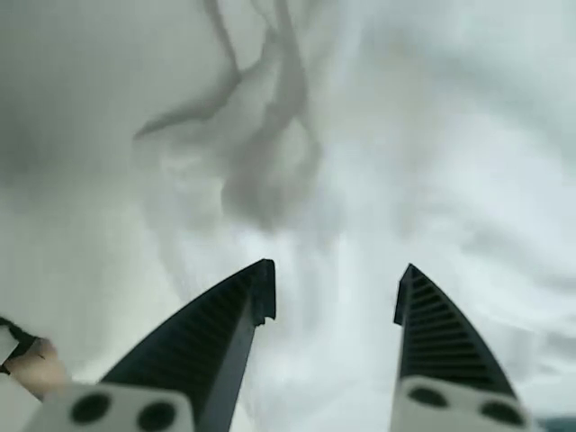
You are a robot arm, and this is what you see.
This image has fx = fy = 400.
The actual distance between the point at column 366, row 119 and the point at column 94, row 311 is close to 12.3 cm.
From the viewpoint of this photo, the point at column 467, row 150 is 13.4 cm away.
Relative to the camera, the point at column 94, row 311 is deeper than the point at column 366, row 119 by 2.7 cm.
